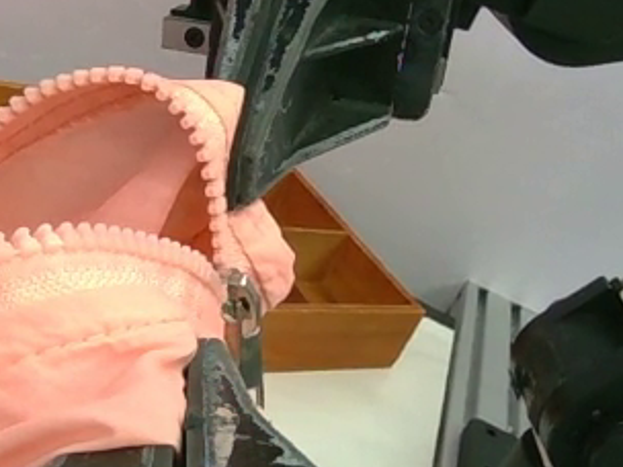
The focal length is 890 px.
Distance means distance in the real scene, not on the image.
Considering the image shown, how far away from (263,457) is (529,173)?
0.661 m

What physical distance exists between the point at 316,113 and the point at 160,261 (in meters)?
0.090

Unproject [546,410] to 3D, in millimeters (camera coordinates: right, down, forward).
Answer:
(106, 81, 421)

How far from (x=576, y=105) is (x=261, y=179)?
1.859 feet

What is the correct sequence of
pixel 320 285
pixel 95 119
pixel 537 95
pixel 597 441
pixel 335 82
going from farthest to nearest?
pixel 537 95, pixel 320 285, pixel 597 441, pixel 335 82, pixel 95 119

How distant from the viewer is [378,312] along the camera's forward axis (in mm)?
561

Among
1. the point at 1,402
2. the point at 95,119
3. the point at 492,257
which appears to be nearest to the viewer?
the point at 1,402

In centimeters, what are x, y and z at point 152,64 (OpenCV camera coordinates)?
(-13.7, -14.4, 74.8)

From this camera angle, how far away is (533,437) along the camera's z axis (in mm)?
463

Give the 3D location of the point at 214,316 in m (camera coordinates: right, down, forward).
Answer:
(-0.017, 0.014, 0.150)

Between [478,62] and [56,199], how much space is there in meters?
0.570

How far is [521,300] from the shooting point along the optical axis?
0.770 m

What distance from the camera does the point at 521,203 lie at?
0.738m

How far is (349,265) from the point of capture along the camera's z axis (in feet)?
2.056

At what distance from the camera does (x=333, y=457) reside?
498 millimetres

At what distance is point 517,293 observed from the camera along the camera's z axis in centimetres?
76.8

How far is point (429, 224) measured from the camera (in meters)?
0.756

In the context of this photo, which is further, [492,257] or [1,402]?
[492,257]

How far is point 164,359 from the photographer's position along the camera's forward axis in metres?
0.126

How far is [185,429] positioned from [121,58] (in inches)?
27.15

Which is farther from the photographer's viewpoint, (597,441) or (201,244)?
(597,441)

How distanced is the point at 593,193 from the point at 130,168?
609 mm

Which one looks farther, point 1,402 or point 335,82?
point 335,82
